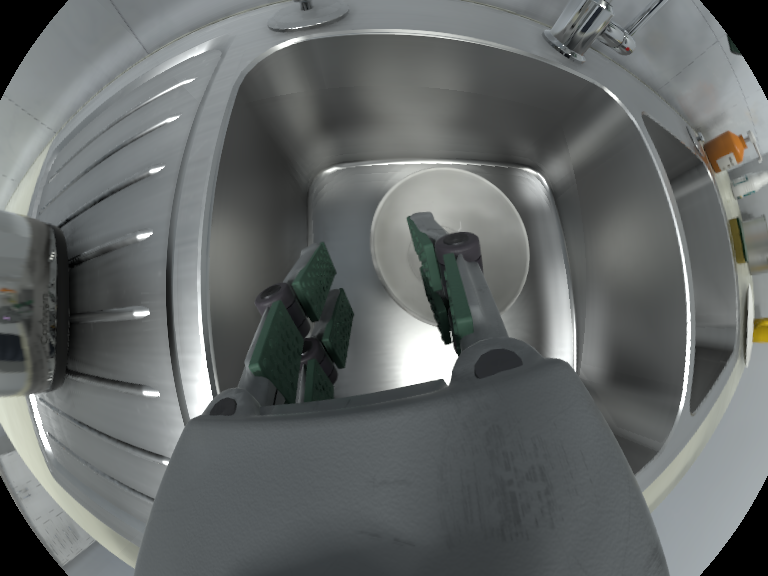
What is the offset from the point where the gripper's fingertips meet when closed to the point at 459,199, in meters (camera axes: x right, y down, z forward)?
(0.082, -0.091, 0.123)

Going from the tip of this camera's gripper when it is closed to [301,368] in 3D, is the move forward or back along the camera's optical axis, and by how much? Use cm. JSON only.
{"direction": "back", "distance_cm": 2.6}

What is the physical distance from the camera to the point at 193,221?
9.7 cm

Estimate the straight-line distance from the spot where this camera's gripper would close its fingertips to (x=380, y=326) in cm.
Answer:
14.6

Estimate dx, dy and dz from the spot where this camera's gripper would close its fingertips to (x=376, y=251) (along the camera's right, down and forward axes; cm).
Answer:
(-0.3, -2.9, 8.8)

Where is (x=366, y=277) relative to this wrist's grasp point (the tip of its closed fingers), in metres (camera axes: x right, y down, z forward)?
(-0.016, -0.009, 0.144)

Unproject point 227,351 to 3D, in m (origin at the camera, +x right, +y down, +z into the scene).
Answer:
(-0.076, 0.031, 0.107)

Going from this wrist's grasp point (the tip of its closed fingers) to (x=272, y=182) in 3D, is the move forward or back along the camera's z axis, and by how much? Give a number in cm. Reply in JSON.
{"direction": "forward", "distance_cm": 4.9}

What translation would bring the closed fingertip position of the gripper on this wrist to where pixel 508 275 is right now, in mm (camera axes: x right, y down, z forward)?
(126, -11, 106)

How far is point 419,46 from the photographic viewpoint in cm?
13.4

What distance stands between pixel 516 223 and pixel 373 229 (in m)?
0.14

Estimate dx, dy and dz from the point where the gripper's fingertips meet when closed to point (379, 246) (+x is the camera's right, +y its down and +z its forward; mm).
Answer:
(-1, -35, 100)

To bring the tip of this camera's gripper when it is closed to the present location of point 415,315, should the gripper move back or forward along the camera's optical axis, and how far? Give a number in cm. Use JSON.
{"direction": "forward", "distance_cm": 7.4}

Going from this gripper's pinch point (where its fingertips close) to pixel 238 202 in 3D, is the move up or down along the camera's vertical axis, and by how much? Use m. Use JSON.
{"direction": "up", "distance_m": 0.048}

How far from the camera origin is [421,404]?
0.03 meters

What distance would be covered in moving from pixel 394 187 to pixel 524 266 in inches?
5.51

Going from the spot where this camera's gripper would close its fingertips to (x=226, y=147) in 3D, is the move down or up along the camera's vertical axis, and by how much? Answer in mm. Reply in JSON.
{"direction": "up", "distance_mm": 76}

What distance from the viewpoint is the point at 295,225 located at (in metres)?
0.23

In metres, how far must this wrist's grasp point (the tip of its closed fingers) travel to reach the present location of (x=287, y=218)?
0.13

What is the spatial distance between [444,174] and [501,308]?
136mm
